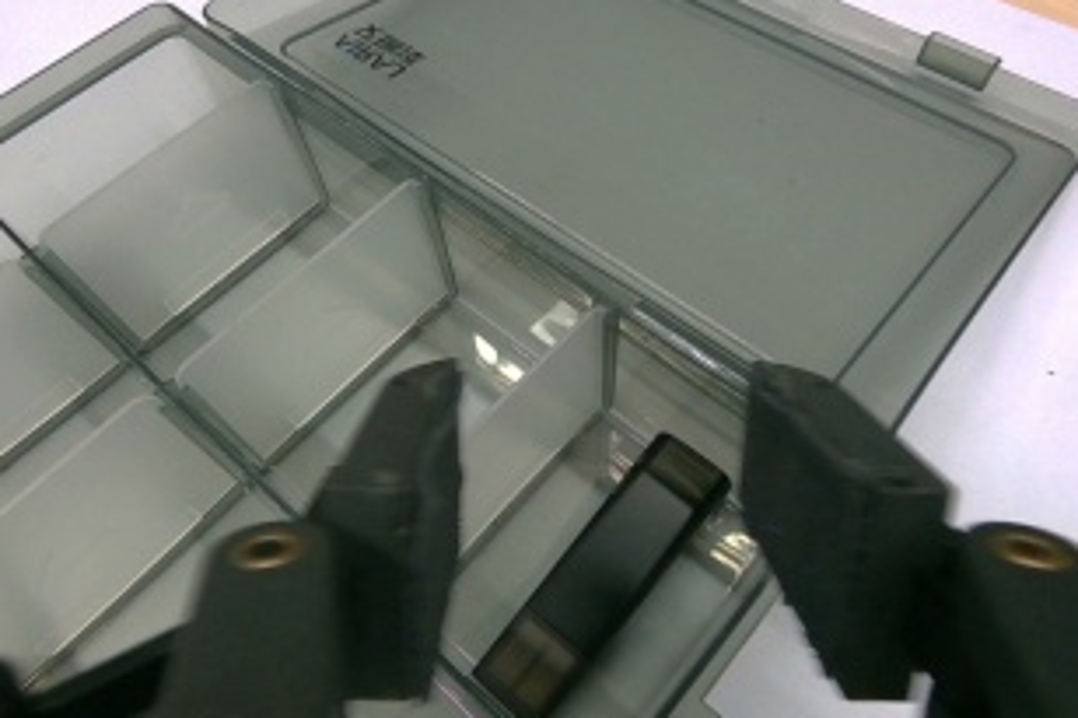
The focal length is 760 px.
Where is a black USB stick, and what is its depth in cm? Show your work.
Pixel: (670, 492)
Edge pixels: (501, 701), (699, 456)
Size in the image = √((699 − 501)² + (701 − 456)²) = 315 px
Actual size ≈ 6.0 cm
Depth = focal length × actual size ÷ size in the image = 760 × 6.0 ÷ 315 = 14.5 cm
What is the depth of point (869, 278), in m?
0.18
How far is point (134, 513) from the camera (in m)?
0.14
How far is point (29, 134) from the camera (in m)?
0.17
